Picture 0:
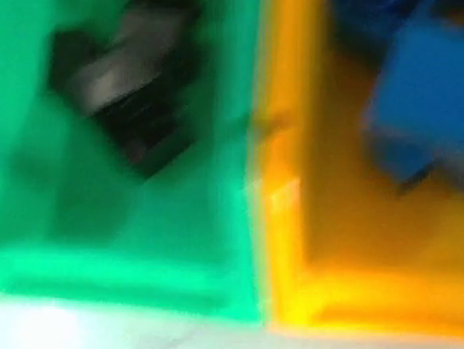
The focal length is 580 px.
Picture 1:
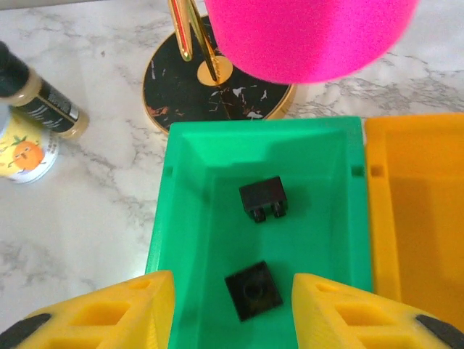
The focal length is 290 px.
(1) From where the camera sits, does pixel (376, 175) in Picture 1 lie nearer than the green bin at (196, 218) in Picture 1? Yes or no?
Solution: Yes
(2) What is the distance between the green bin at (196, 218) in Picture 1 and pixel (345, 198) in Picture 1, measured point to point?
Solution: Roughly 10.6 centimeters
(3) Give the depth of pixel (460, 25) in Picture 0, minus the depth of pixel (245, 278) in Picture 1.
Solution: 3.4 centimeters
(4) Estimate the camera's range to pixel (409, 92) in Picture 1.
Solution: Roughly 24.5 centimeters
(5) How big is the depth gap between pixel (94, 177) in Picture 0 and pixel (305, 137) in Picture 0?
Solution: Roughly 7.9 centimeters
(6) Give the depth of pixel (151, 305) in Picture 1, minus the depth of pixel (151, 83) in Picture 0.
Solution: -14.0 centimeters
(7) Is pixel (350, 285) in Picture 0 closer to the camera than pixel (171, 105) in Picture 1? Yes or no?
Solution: Yes
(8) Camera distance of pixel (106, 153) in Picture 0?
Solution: Roughly 26.3 centimeters
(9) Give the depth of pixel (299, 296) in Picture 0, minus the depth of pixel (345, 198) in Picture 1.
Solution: 3.0 centimeters
